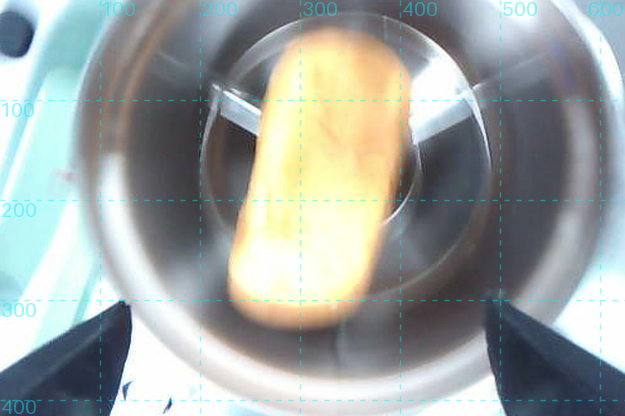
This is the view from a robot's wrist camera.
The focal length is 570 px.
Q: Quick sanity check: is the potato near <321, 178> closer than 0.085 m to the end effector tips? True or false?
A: true
